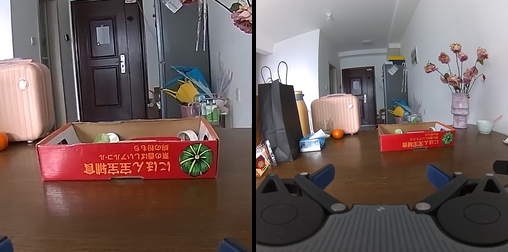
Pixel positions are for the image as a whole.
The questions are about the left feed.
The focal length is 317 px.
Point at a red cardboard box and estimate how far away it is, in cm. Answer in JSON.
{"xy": [129, 162], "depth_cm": 54.9}
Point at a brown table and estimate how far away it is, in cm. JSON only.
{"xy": [137, 224], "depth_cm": 40.7}
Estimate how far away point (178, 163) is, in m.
0.538
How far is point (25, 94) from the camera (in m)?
0.859
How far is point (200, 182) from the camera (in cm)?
52.4
